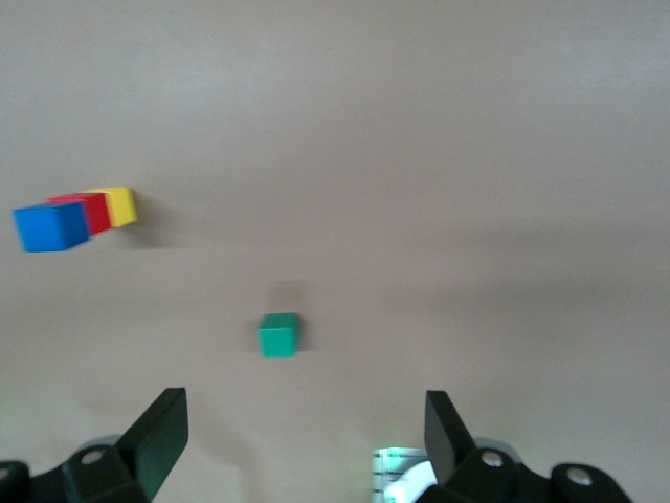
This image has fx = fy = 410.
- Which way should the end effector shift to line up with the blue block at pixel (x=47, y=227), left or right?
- From the hand's current position, the blue block at pixel (x=47, y=227) is to the left.
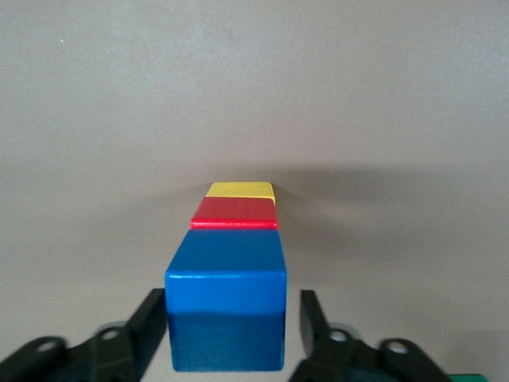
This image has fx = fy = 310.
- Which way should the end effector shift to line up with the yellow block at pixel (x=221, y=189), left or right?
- From the hand's current position, the yellow block at pixel (x=221, y=189) is to the left.
